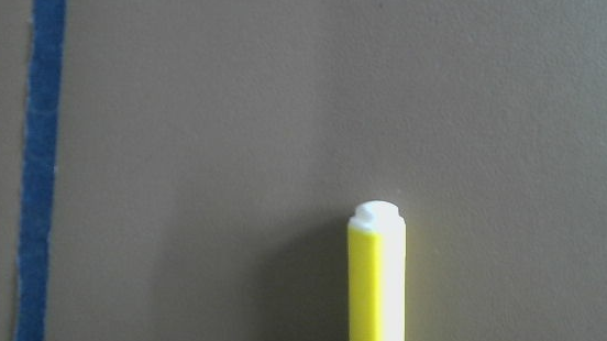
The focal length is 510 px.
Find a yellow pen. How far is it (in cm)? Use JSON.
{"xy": [377, 321], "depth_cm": 14.4}
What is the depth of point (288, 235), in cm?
15.3
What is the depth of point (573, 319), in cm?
15.2
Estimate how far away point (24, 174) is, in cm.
15.4
